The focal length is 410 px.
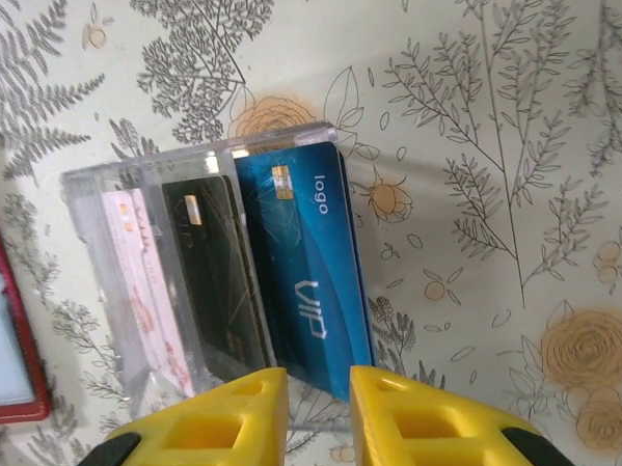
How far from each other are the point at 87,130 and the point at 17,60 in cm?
4.3

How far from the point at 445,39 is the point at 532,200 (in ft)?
0.255

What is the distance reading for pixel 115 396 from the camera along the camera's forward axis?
0.216 meters

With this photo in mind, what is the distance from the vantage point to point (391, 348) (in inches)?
7.70

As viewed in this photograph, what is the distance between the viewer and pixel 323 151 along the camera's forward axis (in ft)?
0.374

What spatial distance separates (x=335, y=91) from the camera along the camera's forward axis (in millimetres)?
172

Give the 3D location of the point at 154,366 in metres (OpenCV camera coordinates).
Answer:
(-0.074, 0.063, 0.192)

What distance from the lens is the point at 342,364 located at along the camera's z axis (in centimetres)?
13.4

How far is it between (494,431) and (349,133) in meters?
0.136

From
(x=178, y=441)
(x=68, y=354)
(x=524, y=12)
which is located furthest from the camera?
(x=68, y=354)

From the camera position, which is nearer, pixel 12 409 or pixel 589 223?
pixel 589 223

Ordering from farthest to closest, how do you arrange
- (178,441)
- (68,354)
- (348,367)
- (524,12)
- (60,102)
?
(68,354), (60,102), (524,12), (348,367), (178,441)

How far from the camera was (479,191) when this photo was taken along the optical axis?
6.92 inches

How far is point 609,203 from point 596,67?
0.057m

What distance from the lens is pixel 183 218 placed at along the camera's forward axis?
6.15 inches

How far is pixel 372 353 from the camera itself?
0.413ft

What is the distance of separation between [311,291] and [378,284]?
63mm

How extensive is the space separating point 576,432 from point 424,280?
0.110m

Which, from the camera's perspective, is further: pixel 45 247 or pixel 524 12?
pixel 45 247

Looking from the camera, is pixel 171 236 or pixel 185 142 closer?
pixel 171 236

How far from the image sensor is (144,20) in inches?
6.80

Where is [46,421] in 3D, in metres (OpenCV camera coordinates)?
(-0.146, 0.104, 0.223)

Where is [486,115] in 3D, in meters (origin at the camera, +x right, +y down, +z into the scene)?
(0.074, -0.049, 0.169)
